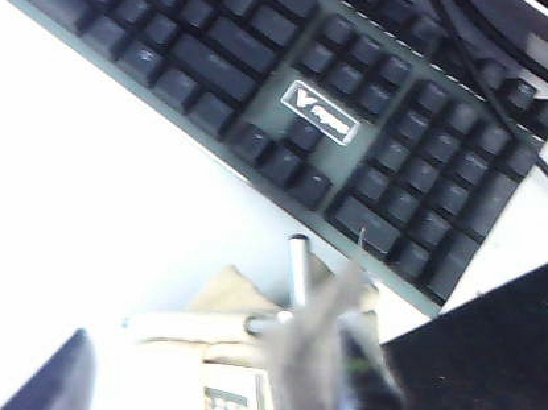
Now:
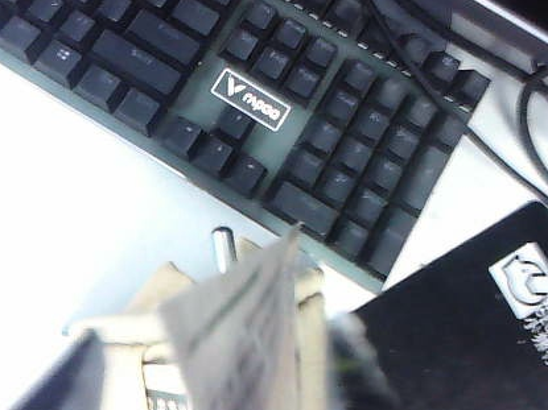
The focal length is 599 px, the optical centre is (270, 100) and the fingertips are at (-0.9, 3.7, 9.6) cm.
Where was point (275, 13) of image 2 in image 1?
[351, 29]
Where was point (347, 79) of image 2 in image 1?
[420, 100]
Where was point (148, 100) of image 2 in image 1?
[221, 105]
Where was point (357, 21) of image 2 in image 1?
[432, 42]
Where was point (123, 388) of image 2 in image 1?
[181, 384]
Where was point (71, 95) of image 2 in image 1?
[150, 96]
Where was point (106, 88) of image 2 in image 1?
[182, 91]
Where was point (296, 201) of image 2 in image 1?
[359, 216]
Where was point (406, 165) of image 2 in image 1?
[473, 191]
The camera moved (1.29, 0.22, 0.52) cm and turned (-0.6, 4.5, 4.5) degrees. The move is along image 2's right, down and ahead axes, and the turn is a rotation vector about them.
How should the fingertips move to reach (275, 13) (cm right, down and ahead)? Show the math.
Same point in image 1: (351, 29)
Lens distortion: small
Without the rotation = (351, 29) rotated by (0.6, -4.5, -4.5) degrees = (298, 19)
Parallax in x = 298 - 275 = 23 px
Pixels from centre = 298 - 270 = 28 px
Depth = (focal length * move right - pixels from centre * move ahead) / parallax = (599 * 1.29 - 28 * 0.52) / 23 = (772.71 - 14.56) / 23 = 758.15 / 23 = 33.0 cm
Right of the camera = (x - centre x) * depth / focal length = (275 - 270) * 33.0 / 599 = 0.3 cm
Down from the camera = (y - centre y) * depth / focal length = (13 - 100) * 33.0 / 599 = -4.8 cm
Offset = (right, down, depth) - fingertips = (0.3, -4.8, 33.0) - (-0.9, 3.7, 9.6) = (1.2, -8.5, 23.4) cm
Would closing now pinch that exact spot? no
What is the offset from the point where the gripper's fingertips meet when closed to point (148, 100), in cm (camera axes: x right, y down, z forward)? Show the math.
Same point in image 1: (221, 105)
Lens distortion: small
Without the rotation = (221, 105) rotated by (0.6, -4.5, -4.5) degrees = (174, 104)
Parallax in x = 174 - 148 = 26 px
Pixels from centre = 174 - 270 = -96 px
Depth = (focal length * move right - pixels from centre * move ahead) / parallax = (599 * 1.29 - (-96) * 0.52) / 26 = (772.71 - (-49.92)) / 26 = 822.63 / 26 = 31.6 cm
Right of the camera = (x - centre x) * depth / focal length = (148 - 270) * 31.6 / 599 = -6.4 cm
Down from the camera = (y - centre y) * depth / focal length = (100 - 100) * 31.6 / 599 = 0.0 cm
Offset = (right, down, depth) - fingertips = (-6.4, 0.0, 31.6) - (-0.9, 3.7, 9.6) = (-5.5, -3.7, 22.0) cm
Would closing now pinch that exact spot? no
